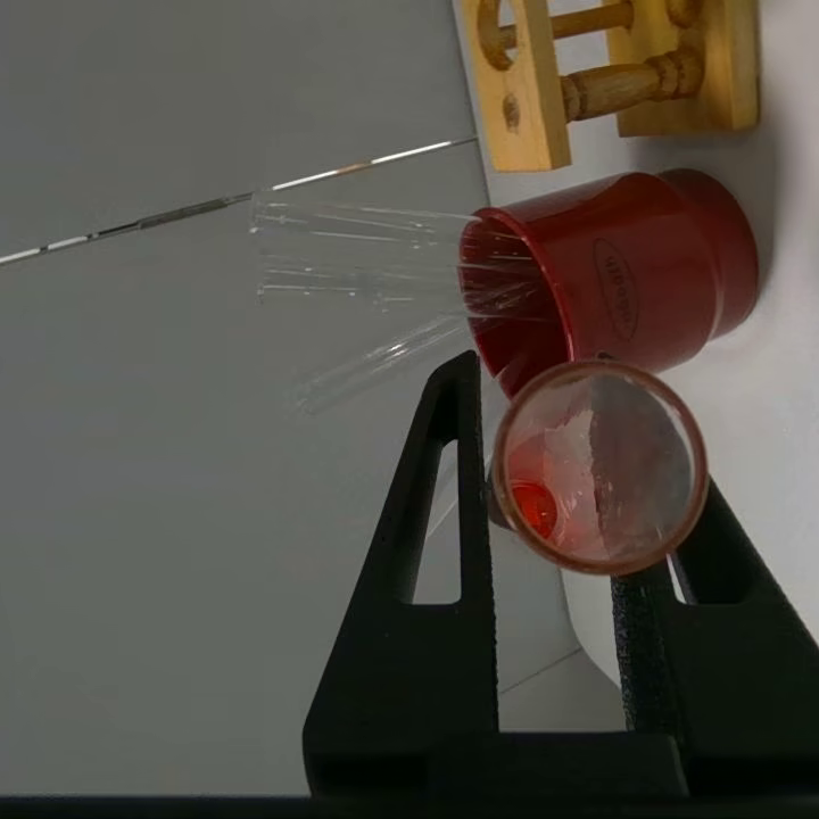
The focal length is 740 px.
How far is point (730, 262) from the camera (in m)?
0.266
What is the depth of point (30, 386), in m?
0.381
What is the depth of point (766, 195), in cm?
26.2
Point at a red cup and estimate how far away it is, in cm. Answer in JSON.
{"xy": [642, 242], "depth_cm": 25.0}
